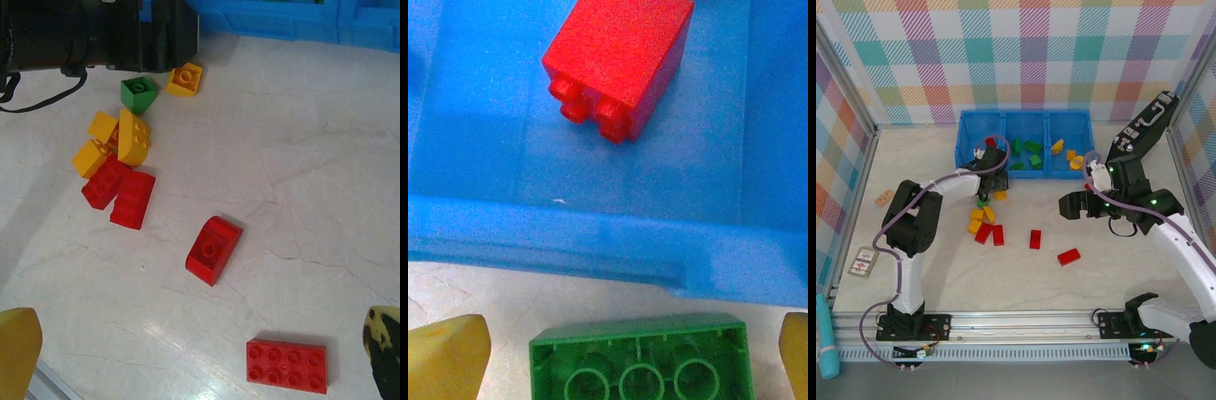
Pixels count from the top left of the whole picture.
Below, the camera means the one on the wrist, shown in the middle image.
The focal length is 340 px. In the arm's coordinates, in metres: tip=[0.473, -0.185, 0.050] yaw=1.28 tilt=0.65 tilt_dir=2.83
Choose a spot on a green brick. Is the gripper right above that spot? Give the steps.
Green brick: at (640, 367)
Spot straight below the gripper: (633, 328)
Error right in the picture ≈ 0.002 m
Error up in the picture ≈ -0.011 m
Picture right, in the arm's axes = (cos(yaw), sin(yaw)) = (cos(1.28), sin(1.28)) = (0.287, 0.958)
Picture up, in the arm's axes = (-sin(yaw), cos(yaw)) = (-0.958, 0.287)
Move = error right · picture right + error up · picture up = 0.002 · (0.287, 0.958) + (-0.011) · (-0.958, 0.287) = (0.011, -0.001) m
New position = tip + move = (0.473, -0.185) + (0.011, -0.001) = (0.484, -0.186) m
Length of the move = √(0.011² + (-0.001)²) = 0.011 m
Lined up (within 0.02 m)? 0.011 < 0.02, so yes
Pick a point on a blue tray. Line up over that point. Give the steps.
Blue tray: at (576, 243)
Spot straight below the gripper: (633, 328)
Error right in the picture ≈ -0.012 m
Error up in the picture ≈ 0.023 m
Picture right, in the arm's axes = (cos(yaw), sin(yaw)) = (cos(1.28), sin(1.28)) = (0.287, 0.958)
Picture up, in the arm's axes = (-sin(yaw), cos(yaw)) = (-0.958, 0.287)
Move = error right · picture right + error up · picture up = -0.012 · (0.287, 0.958) + 0.023 · (-0.958, 0.287) = (-0.025, -0.005) m
New position = tip + move = (0.473, -0.185) + (-0.025, -0.005) = (0.448, -0.190) m
Length of the move = √((-0.025)² + (-0.005)²) = 0.025 m
Already lined up (within 0.02 m)? 0.025 ≥ 0.02, so no
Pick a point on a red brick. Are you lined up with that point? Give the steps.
Red brick: at (617, 60)
Spot straight below the gripper: (633, 328)
Error right in the picture ≈ -0.004 m
Error up in the picture ≈ 0.076 m
Picture right, in the arm's axes = (cos(yaw), sin(yaw)) = (cos(1.28), sin(1.28)) = (0.287, 0.958)
Picture up, in the arm's axes = (-sin(yaw), cos(yaw)) = (-0.958, 0.287)
Move = error right · picture right + error up · picture up = -0.004 · (0.287, 0.958) + 0.076 · (-0.958, 0.287) = (-0.074, 0.018) m
New position = tip + move = (0.473, -0.185) + (-0.074, 0.018) = (0.399, -0.167) m
Length of the move = √((-0.074)² + 0.018²) = 0.076 m
Lined up (within 0.02 m)? 0.076 ≥ 0.02, so no
